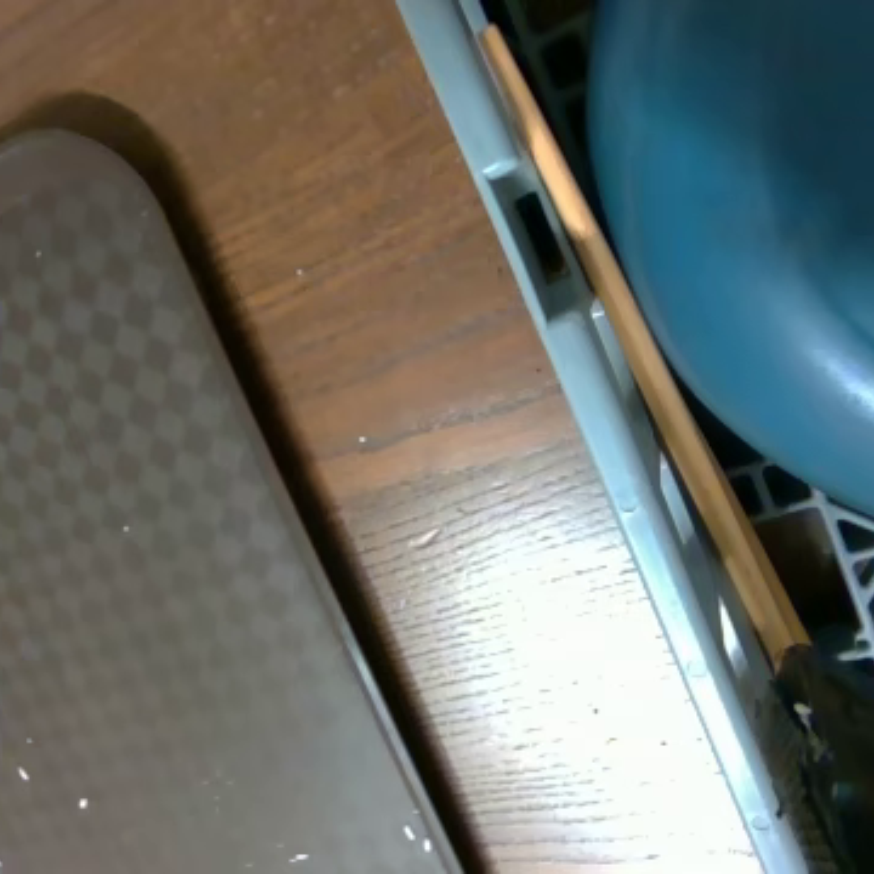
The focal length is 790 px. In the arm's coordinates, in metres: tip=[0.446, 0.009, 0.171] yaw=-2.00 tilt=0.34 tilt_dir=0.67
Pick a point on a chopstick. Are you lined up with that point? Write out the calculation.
Chopstick: pixel (627, 328)
Going straight down, the gripper lands at: (532, 397)
Gap right in the picture ≈ 0.027 m
Gap up in the picture ≈ 0.035 m
Picture right, in the arm's axes = (cos(yaw), sin(yaw)) = (cos(-2.00), sin(-2.00)) = (-0.416, -0.909)
Picture up, in the arm's axes = (-sin(yaw), cos(yaw)) = (0.909, -0.416)
Move = gap right × picture right + gap up × picture up = 0.027 × (-0.416, -0.909) + 0.035 × (0.909, -0.416) = (0.021, -0.039) m
Target = tip + move = (0.446, 0.009) + (0.021, -0.039) = (0.467, -0.030) m
Distance to move = √(0.021² + (-0.039)²) = 0.044 m
Lined up (within 0.02 m)? 0.044 ≥ 0.02, so no
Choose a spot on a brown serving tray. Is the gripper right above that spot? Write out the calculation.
Brown serving tray: pixel (81, 535)
Going straight down, the gripper lands at: (532, 397)
Gap right in the picture ≈ -0.185 m
Gap up in the picture ≈ -0.074 m
Picture right, in the arm's axes = (cos(yaw), sin(yaw)) = (cos(-2.00), sin(-2.00)) = (-0.416, -0.909)
Picture up, in the arm's axes = (-sin(yaw), cos(yaw)) = (0.909, -0.416)
Move = gap right × picture right + gap up × picture up = -0.185 × (-0.416, -0.909) + (-0.074) × (0.909, -0.416) = (0.010, 0.199) m
Target = tip + move = (0.446, 0.009) + (0.010, 0.199) = (0.456, 0.208) m
Distance to move = √(0.010² + 0.199²) = 0.199 m
Lined up (within 0.02 m)? 0.199 ≥ 0.02, so no
